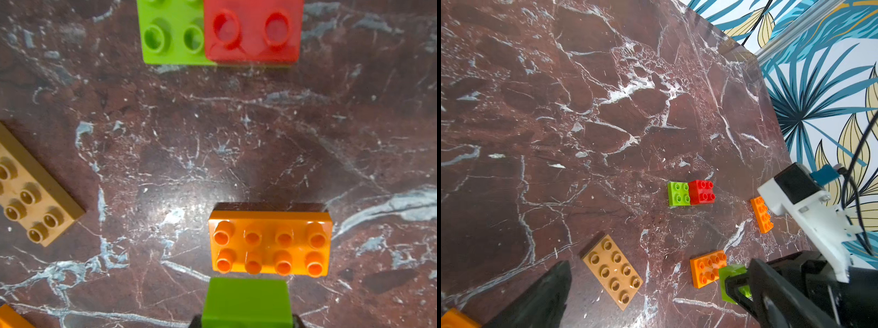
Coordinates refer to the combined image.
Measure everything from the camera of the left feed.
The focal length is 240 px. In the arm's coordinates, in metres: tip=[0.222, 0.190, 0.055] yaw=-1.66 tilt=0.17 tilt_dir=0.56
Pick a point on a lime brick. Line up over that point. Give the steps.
Lime brick: pixel (247, 305)
Going straight down, the gripper lands at: (246, 326)
Gap right in the image ≈ 0.000 m
Gap up in the image ≈ 0.013 m
Image right, in the arm's axes = (cos(yaw), sin(yaw)) = (cos(-1.66), sin(-1.66)) = (-0.089, -0.996)
Image up, in the arm's axes = (-sin(yaw), cos(yaw)) = (0.996, -0.089)
Move = gap right × image right + gap up × image up = 0.000 × (-0.089, -0.996) + 0.013 × (0.996, -0.089) = (0.013, -0.001) m
Target = tip + move = (0.222, 0.190) + (0.013, -0.001) = (0.235, 0.189) m
Distance to move = √(0.013² + (-0.001)²) = 0.013 m
Lined up to begin with (within 0.02 m)? 0.013 < 0.02, so yes
